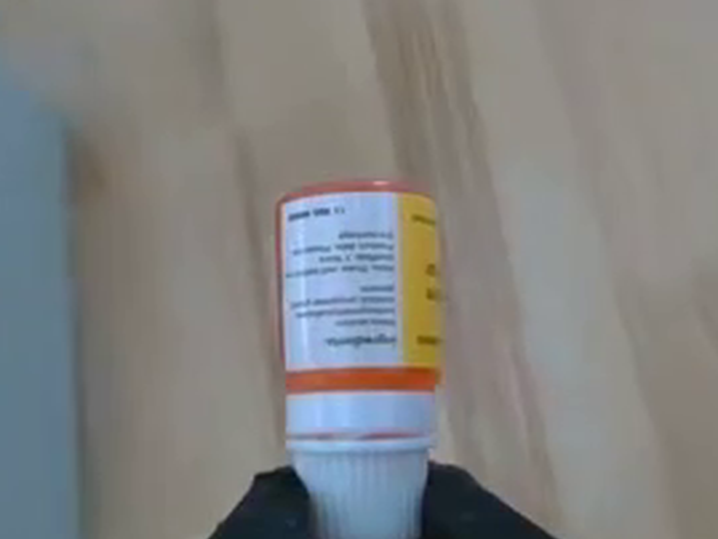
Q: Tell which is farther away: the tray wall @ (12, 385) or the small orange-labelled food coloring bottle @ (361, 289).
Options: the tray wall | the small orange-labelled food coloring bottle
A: the tray wall
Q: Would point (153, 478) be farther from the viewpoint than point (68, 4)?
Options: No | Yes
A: No
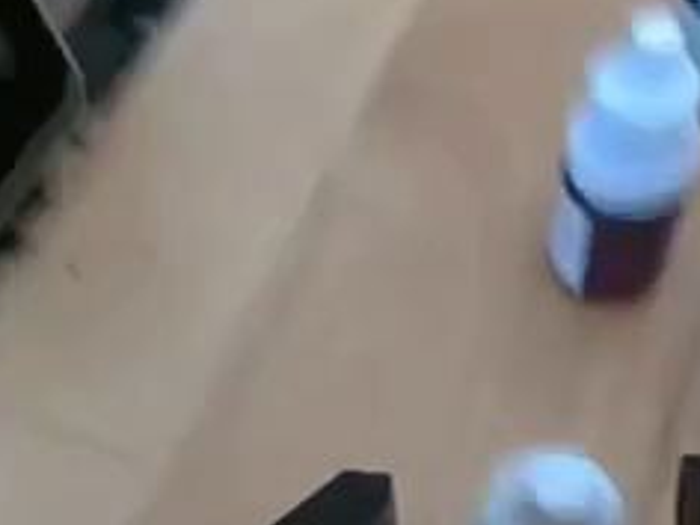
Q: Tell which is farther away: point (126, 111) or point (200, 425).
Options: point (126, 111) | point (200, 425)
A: point (126, 111)
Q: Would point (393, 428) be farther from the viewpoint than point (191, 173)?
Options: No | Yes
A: No
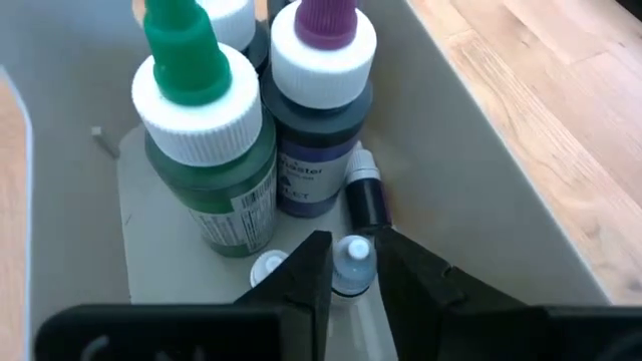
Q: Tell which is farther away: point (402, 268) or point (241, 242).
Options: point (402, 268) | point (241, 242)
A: point (241, 242)
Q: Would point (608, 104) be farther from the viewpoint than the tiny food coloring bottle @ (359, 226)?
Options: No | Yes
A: Yes
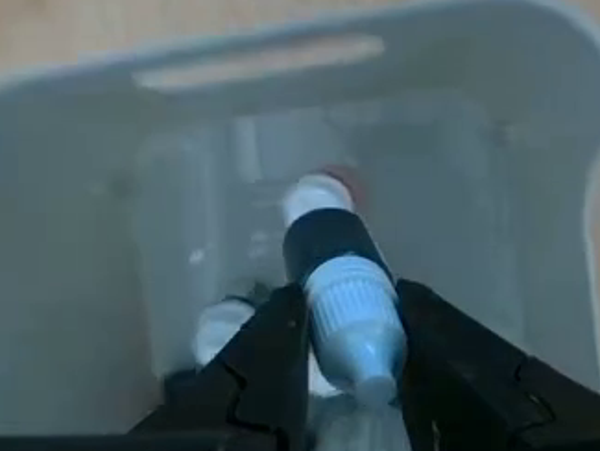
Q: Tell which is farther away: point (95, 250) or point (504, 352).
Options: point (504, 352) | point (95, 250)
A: point (95, 250)
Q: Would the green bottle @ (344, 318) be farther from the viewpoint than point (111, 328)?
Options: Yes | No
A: No
